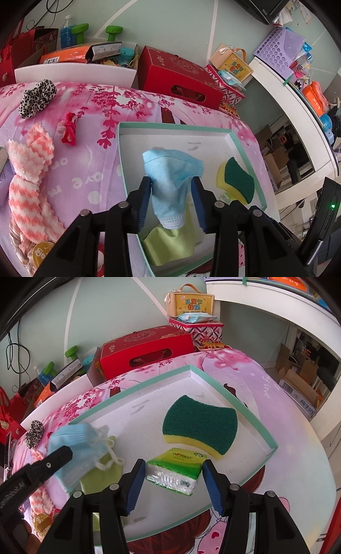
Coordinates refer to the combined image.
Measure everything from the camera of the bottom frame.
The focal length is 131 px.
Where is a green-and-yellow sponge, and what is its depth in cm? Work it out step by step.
Location: (200, 421)
Edge pixels: (168, 409), (235, 437)
Size in the image = √((235 − 168)² + (437 − 409)²) = 73 px
True size ≈ 10.0 cm
Distance from the camera = focal length × true size ÷ size in the image = 131 × 10.0 ÷ 73 = 17.9 cm
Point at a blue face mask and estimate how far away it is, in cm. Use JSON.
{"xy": [78, 445], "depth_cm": 14.1}
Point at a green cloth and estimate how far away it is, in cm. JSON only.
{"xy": [99, 477], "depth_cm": 16.0}
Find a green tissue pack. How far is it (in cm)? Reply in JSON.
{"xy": [176, 468], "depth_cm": 11.0}
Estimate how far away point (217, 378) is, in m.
0.266
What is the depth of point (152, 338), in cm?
39.2
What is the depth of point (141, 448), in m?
0.196
